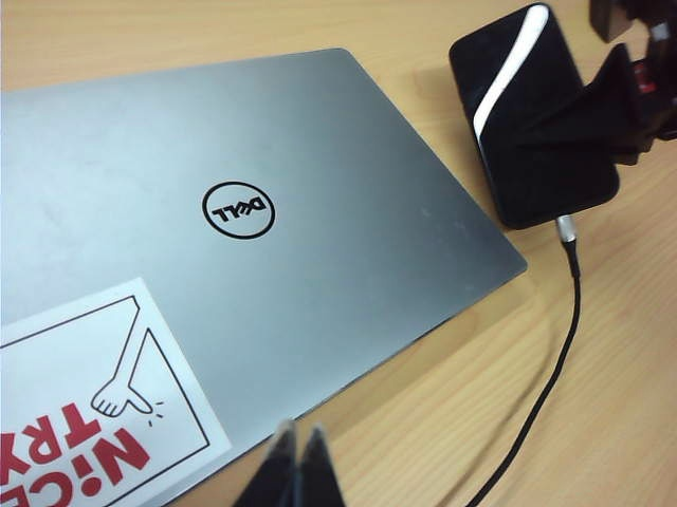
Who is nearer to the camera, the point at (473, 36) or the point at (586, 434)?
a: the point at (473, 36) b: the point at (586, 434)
b
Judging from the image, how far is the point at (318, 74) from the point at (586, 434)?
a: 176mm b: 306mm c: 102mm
b
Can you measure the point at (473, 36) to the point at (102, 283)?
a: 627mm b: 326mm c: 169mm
b
